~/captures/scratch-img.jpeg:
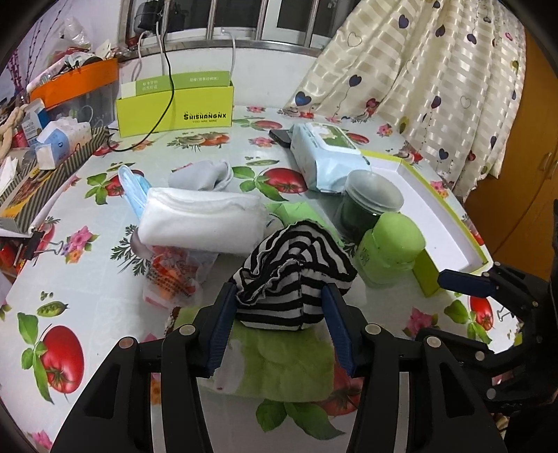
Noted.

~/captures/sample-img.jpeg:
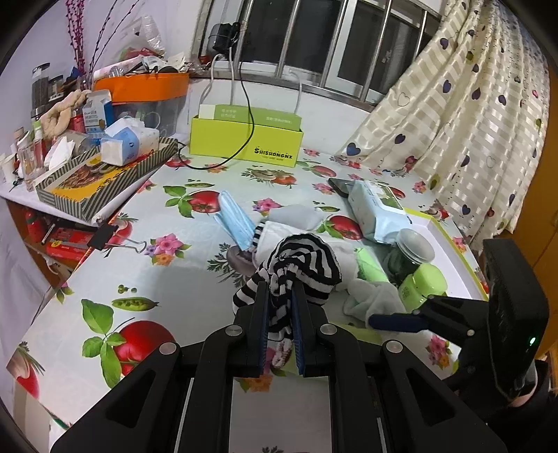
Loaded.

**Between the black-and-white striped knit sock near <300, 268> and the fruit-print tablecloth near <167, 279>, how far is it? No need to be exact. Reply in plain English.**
It comes to 17 cm.

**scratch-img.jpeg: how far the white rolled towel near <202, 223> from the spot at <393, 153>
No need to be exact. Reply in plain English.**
About 52 cm apart.

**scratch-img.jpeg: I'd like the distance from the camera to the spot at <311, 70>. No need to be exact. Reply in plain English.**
It's roughly 48 cm from the lens.

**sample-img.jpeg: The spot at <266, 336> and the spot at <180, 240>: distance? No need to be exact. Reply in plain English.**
About 22 cm.

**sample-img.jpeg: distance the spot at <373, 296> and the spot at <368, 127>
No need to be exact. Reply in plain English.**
I get 60 cm.

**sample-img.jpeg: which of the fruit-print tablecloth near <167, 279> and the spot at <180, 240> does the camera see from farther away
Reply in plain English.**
The spot at <180, 240>.

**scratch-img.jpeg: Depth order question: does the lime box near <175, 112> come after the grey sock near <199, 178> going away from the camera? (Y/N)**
Y

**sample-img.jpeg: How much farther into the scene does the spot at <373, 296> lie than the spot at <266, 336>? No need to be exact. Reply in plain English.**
Estimated 12 cm.

